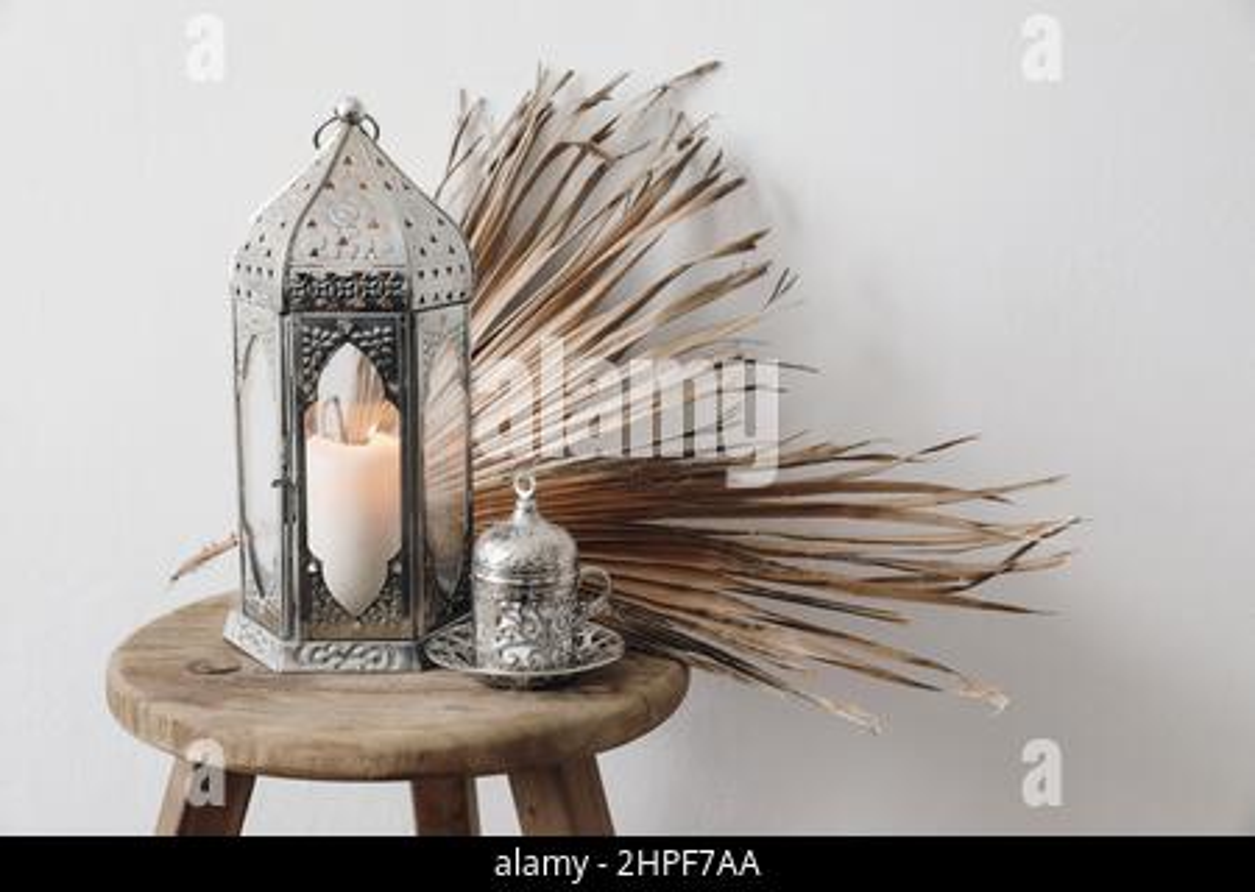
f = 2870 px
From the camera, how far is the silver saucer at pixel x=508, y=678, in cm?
161.6 centimeters
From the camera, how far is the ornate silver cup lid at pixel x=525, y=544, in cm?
160.9 centimeters
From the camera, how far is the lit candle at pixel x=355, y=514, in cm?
163.5 centimeters
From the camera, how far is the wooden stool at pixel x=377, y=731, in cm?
155.6 centimeters
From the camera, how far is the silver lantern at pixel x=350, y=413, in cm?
165.1 centimeters
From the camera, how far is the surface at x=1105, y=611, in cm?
186.3 centimeters
